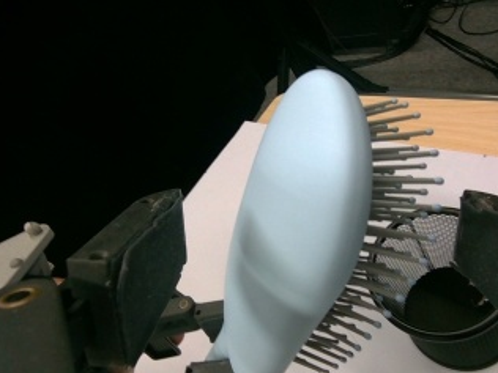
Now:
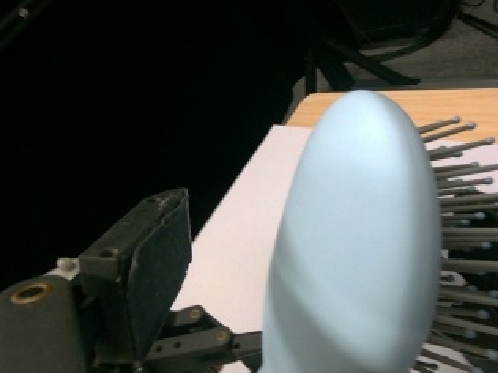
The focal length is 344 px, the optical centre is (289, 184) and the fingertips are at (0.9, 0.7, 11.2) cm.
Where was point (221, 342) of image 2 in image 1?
[183, 310]
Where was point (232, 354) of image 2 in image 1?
[193, 321]
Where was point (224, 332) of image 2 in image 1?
[186, 301]
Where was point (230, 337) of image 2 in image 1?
[192, 306]
